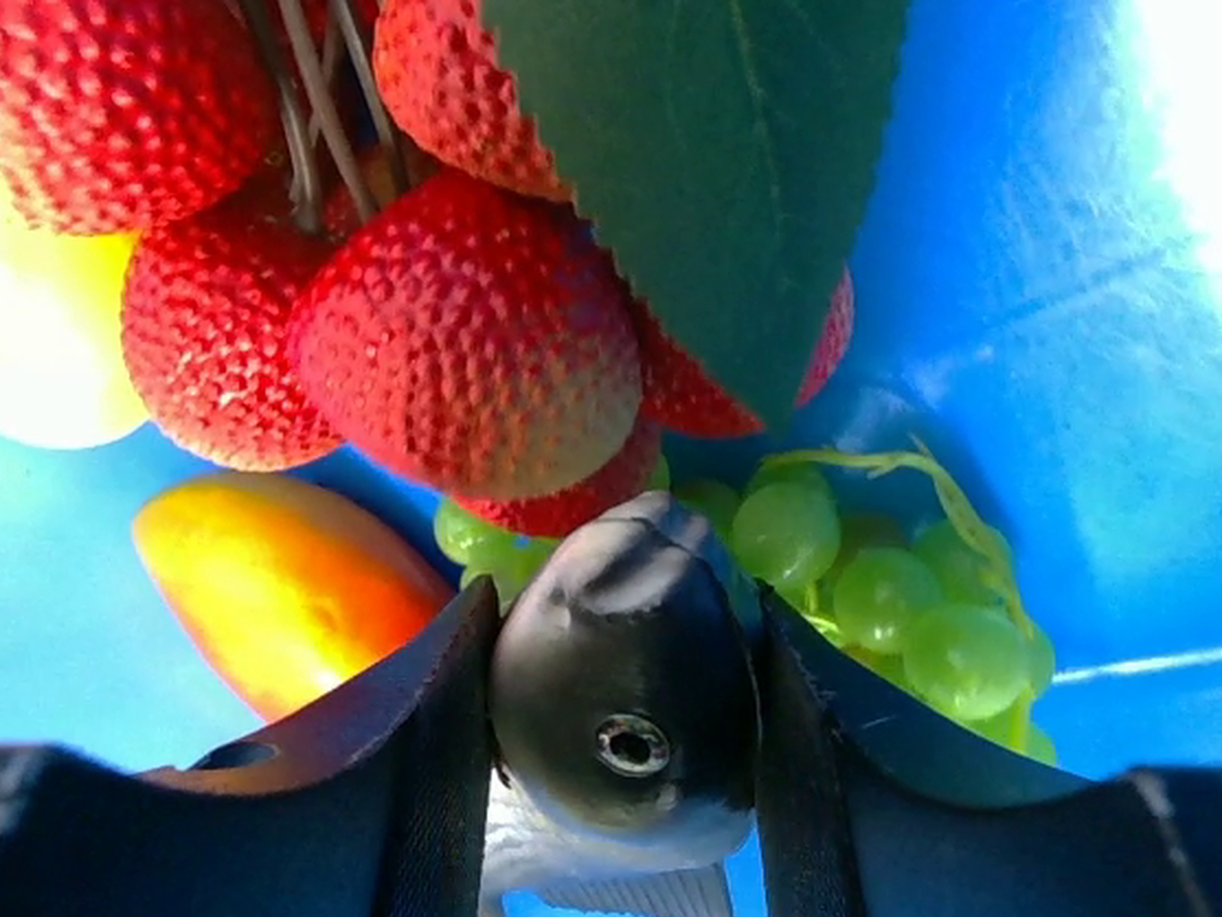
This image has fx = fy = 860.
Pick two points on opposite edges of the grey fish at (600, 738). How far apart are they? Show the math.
Real size ≈ 2.8 cm
Opposite edges: (493, 733), (756, 746)
Size in pixels = √((756 - 493)² + (746 - 733)²) = 263 px
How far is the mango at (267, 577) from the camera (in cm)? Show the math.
Real size ≈ 5.5 cm
Opposite edges: (187, 633), (364, 511)
Size in pixels = √((364 - 187)² + (633 - 511)²) = 215 px
Depth = focal length · real size / size in pixels = 860 · 5.5 / 215 = 22.0 cm
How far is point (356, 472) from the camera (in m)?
0.21
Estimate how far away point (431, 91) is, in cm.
9.3
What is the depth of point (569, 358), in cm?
10.5
